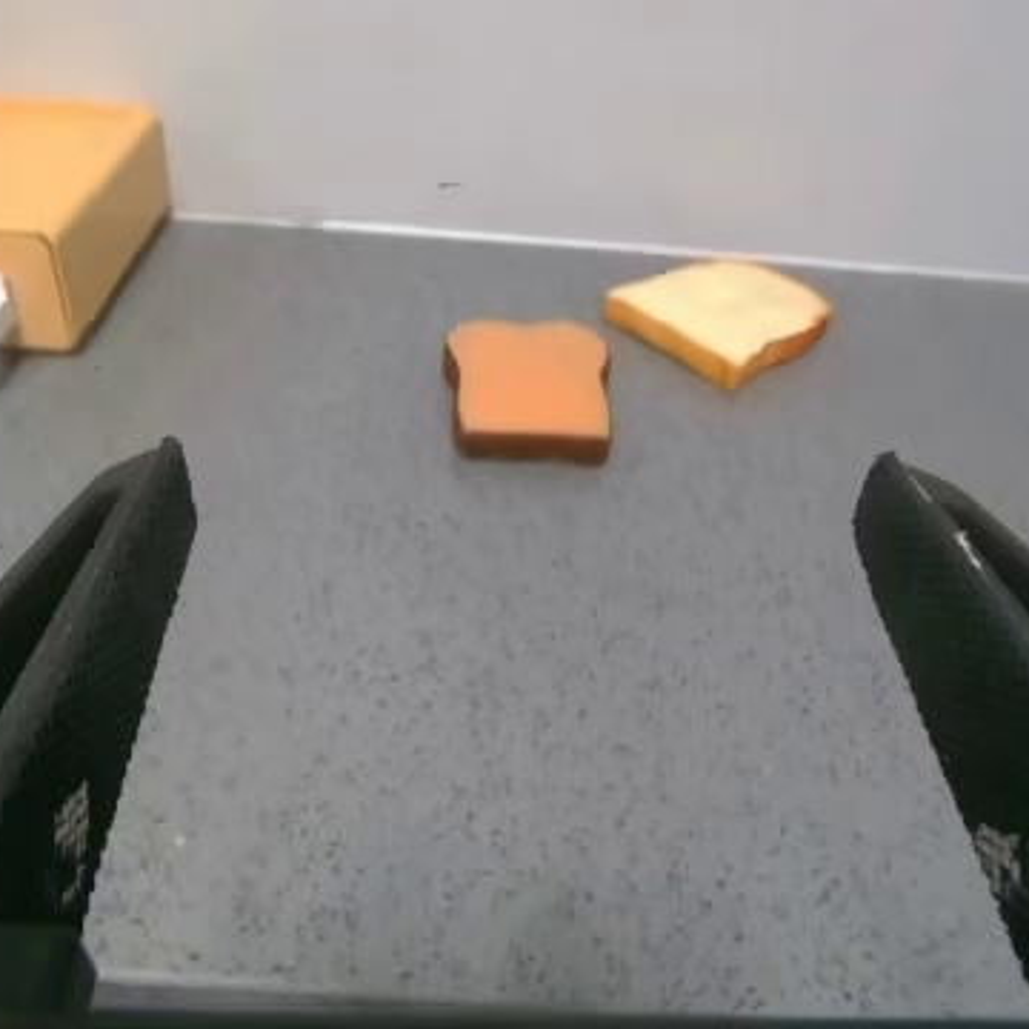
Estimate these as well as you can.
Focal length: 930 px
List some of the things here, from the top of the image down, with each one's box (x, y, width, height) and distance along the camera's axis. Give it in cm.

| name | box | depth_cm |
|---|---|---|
| white bread slice | [606, 260, 226, 132] | 59.1 |
| brown toast slice | [443, 320, 169, 146] | 51.1 |

